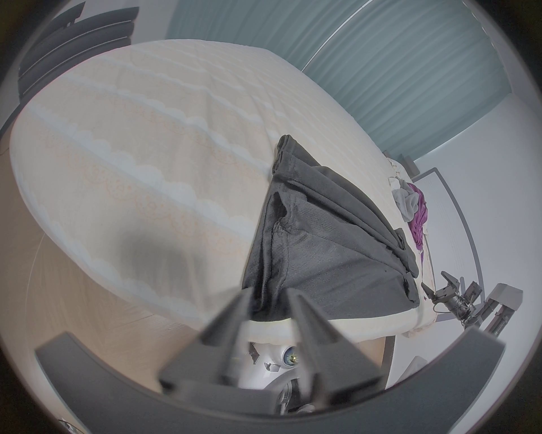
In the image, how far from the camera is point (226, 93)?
18.0cm

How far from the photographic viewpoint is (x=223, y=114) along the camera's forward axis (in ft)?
0.514

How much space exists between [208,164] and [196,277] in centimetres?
9.4

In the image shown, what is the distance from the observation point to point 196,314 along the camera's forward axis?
84mm

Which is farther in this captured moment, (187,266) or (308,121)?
(308,121)

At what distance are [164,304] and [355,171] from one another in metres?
0.435

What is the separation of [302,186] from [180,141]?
12.9 cm

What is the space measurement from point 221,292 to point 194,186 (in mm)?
83

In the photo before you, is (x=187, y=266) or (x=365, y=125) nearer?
(x=187, y=266)

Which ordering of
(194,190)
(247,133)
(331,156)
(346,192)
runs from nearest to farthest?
(194,190) → (247,133) → (346,192) → (331,156)

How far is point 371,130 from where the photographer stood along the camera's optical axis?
1332mm

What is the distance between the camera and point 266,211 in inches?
5.28

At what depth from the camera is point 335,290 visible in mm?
143

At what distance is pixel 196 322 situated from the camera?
0.085m

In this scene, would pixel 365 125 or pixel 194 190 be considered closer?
pixel 194 190

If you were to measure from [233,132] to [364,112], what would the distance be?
5.882ft

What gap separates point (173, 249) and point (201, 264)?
22mm

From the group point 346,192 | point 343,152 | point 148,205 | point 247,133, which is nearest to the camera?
point 148,205

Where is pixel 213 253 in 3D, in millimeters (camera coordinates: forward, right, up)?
(100, -41, -27)

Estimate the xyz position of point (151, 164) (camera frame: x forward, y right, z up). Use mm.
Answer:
(92, -94, 42)

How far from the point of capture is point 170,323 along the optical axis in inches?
3.12

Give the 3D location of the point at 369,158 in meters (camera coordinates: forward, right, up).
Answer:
(0.541, 0.430, 0.254)

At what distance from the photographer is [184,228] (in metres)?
0.094
